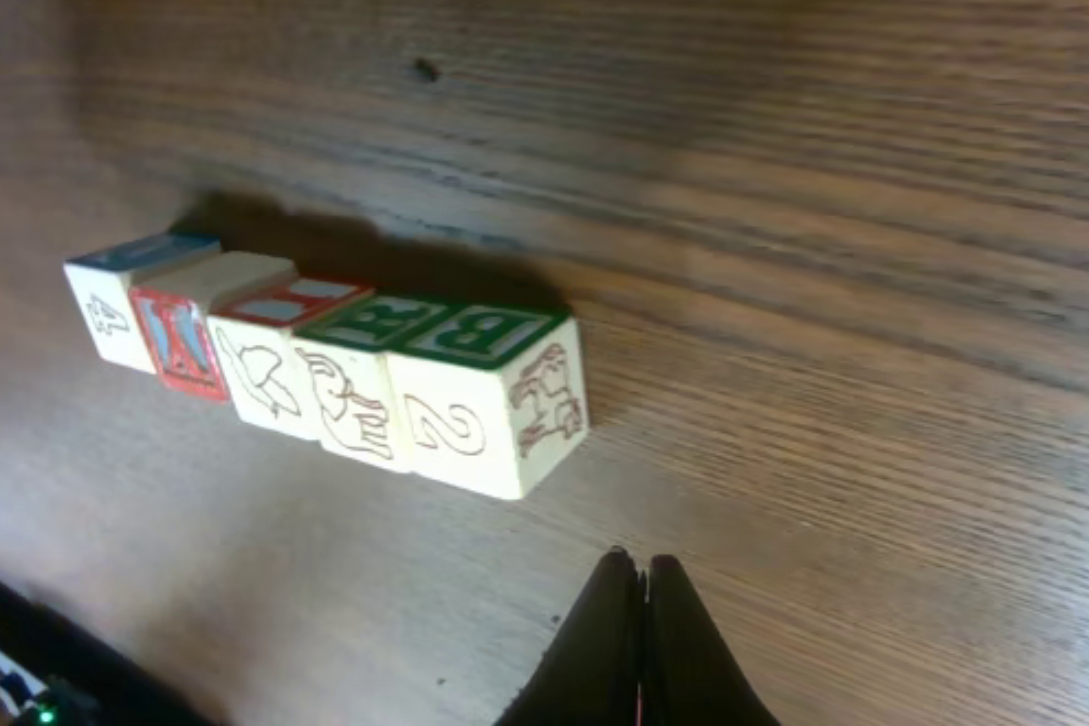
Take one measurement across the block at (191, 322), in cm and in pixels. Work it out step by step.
Actual size ≈ 3.8 cm
Edges: (161, 377), (229, 254)
Size in the image = sqrt((229 - 161)^2 + (377 - 254)^2) = 141 px
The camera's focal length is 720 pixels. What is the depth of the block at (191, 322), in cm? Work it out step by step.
Distance = focal length * actual size / size in the image = 720 * 3.8 / 141 = 19.4 cm
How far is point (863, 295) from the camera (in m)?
0.12
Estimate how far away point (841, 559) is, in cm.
15.0
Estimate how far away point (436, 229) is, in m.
0.17
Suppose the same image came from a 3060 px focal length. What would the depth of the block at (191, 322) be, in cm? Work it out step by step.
Distance = focal length * actual size / size in the image = 3060 * 3.8 / 141 = 82.5 cm
